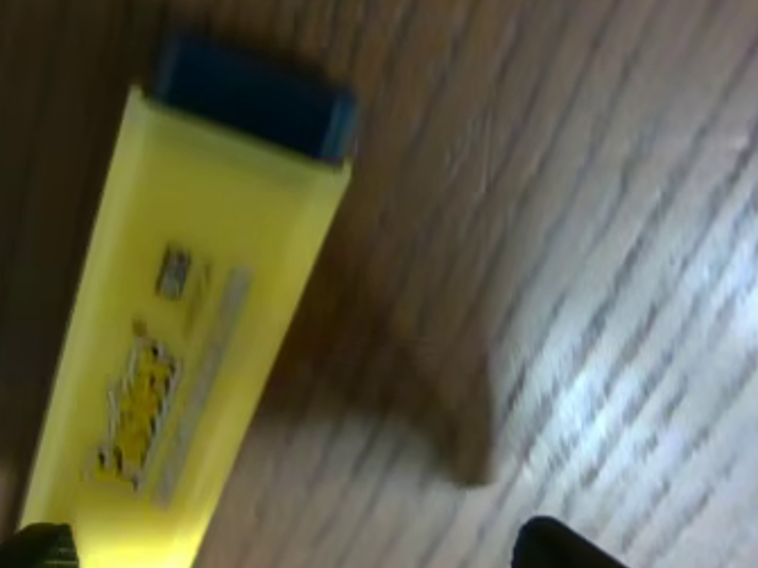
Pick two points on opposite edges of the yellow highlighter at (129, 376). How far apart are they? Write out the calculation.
True span ≈ 2.4 cm
Edge pixels: (62, 354), (249, 416)
Span in pixels = √((249 − 62)² + (416 − 354)²) = 197 px
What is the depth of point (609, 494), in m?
0.107
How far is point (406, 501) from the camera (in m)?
0.110
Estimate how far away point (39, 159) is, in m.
0.093
